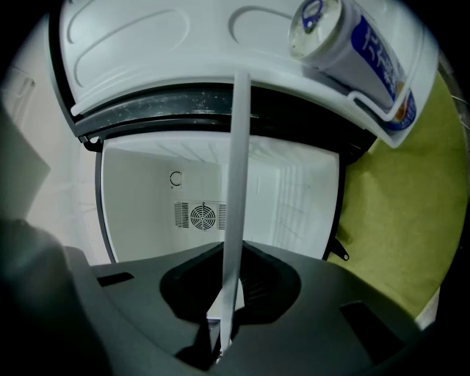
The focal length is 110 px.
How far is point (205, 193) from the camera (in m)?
0.27
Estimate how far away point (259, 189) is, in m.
0.27
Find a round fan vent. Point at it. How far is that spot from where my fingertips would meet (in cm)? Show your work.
Where the fingertips would meet: pixel (226, 237), depth ≈ 10.7 cm
Round fan vent: pixel (203, 216), depth ≈ 27.8 cm
Ahead = object depth − fingertip depth = 27.8 − 10.7 = 17.1 cm
Right of the fingertips ≈ -7.3 cm
Down from the fingertips ≈ 2.8 cm
Total distance = √(ahead² + right² + down²) = √(17.1² + (-7.3)² + 2.8²) = 18.8 cm
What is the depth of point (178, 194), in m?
0.27
